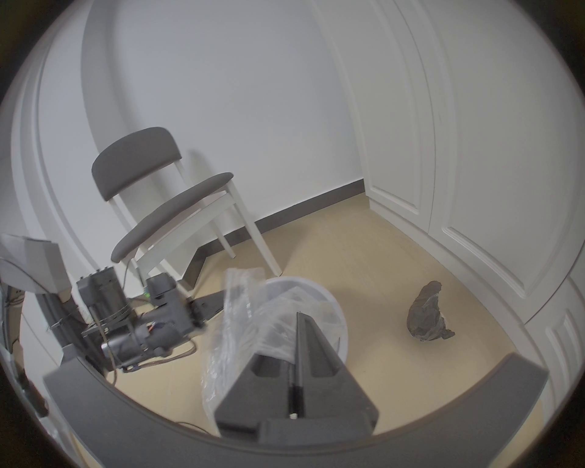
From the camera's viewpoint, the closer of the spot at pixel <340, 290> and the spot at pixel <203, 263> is the spot at pixel <340, 290>.
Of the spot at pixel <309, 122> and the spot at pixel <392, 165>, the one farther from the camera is the spot at pixel <309, 122>.
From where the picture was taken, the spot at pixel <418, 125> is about 28.3 centimeters away.
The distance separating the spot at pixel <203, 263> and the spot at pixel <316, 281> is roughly 78.1 centimeters.
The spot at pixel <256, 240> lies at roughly 54.9 centimeters from the camera.
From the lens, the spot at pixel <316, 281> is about 55.7 centimeters away.
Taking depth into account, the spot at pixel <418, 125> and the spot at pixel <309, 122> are 57.3 centimeters apart.
